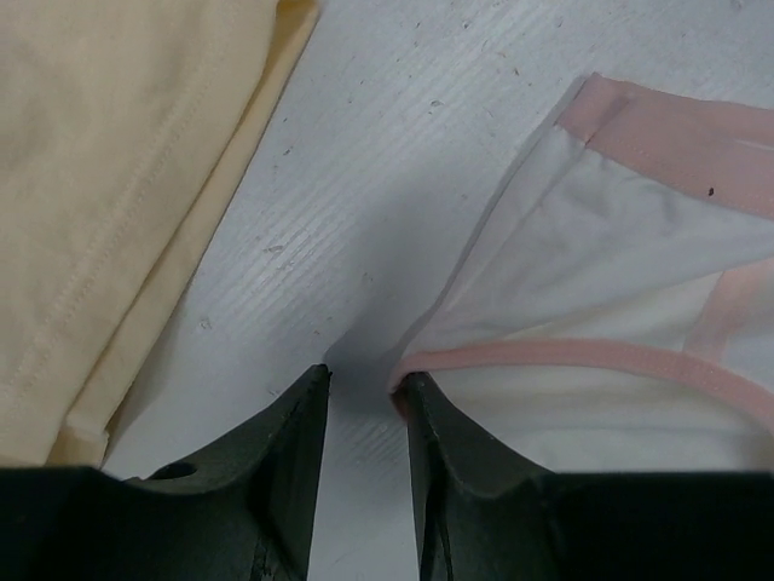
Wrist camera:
Input: On which side, left or right, of the fingers is the pink waistband at (703, 148)?
(A) right
(B) left
Output: (A)
Input: How far is the beige garment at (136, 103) from where the fingertips are?
(A) 10.1 cm
(B) 15.3 cm
Output: (A)
Input: how far in front of the tool tip is the pink waistband at (703, 148), along the approach
(A) 8.2 cm
(B) 12.6 cm
(C) 5.4 cm
(D) 3.5 cm
Output: (D)
